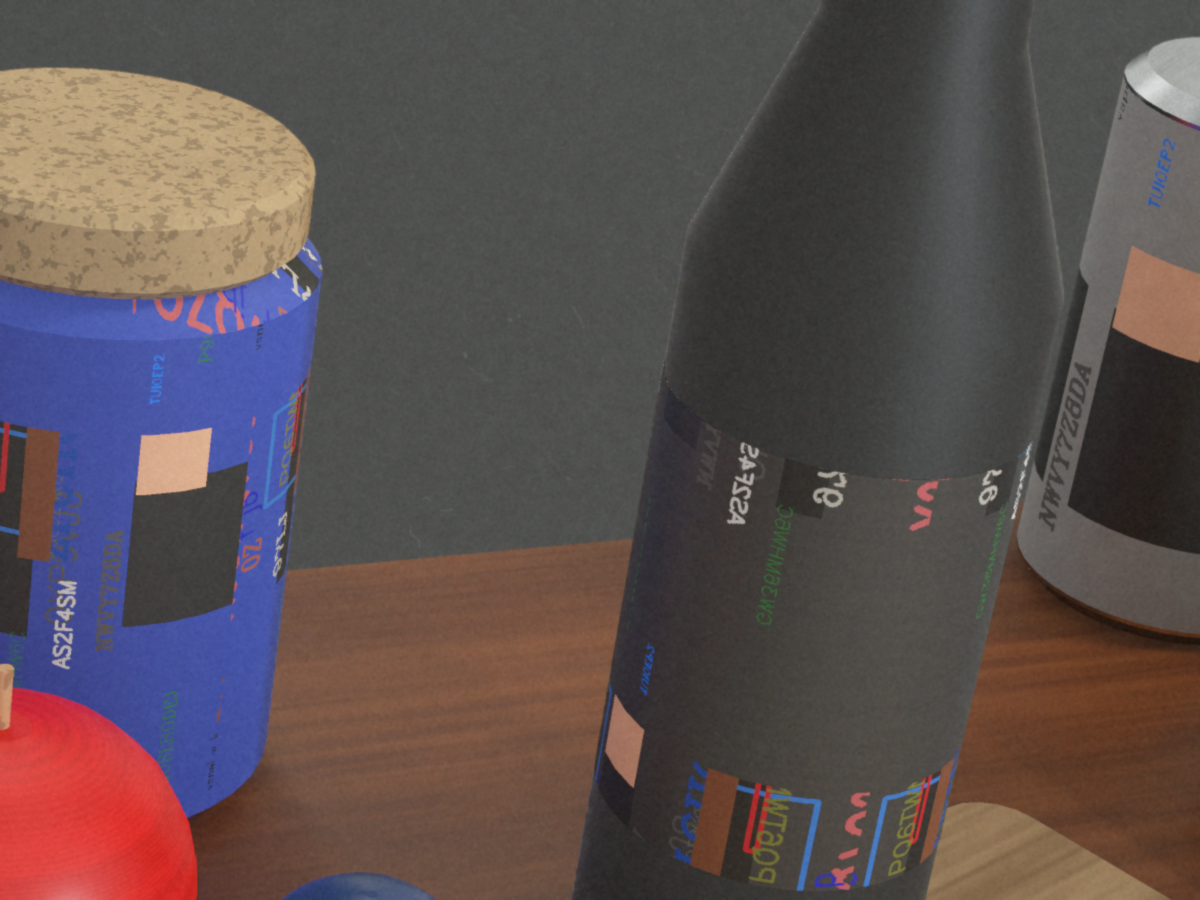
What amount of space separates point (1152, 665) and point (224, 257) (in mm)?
260

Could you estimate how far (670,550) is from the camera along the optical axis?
48.8cm

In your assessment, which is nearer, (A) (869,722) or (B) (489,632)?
(A) (869,722)

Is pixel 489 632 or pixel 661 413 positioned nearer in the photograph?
pixel 661 413

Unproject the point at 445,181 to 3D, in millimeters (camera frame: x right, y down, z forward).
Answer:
(-131, -228, 2625)

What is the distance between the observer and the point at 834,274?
45.8cm

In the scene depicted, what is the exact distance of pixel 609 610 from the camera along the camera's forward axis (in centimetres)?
66.2

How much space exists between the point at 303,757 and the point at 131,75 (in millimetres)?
133

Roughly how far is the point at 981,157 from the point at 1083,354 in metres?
0.23

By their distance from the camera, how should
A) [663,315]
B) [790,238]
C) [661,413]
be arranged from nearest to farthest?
[790,238] → [661,413] → [663,315]

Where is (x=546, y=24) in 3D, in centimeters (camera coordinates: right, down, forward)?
(-5.3, -42.1, 305.3)

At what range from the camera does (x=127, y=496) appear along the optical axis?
0.52 metres

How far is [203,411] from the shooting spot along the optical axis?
517 mm

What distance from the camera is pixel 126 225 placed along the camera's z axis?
499mm

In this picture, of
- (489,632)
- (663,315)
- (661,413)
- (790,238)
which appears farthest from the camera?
(663,315)

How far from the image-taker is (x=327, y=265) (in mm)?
2423

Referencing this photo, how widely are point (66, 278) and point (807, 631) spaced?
133 millimetres

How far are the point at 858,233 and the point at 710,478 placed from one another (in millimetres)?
47

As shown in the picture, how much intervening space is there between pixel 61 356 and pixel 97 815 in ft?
0.27

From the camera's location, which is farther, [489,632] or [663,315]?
[663,315]

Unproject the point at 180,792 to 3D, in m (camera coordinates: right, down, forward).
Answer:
(-0.075, 0.061, 0.551)

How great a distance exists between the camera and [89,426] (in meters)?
0.51

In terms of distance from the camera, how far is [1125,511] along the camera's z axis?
674mm
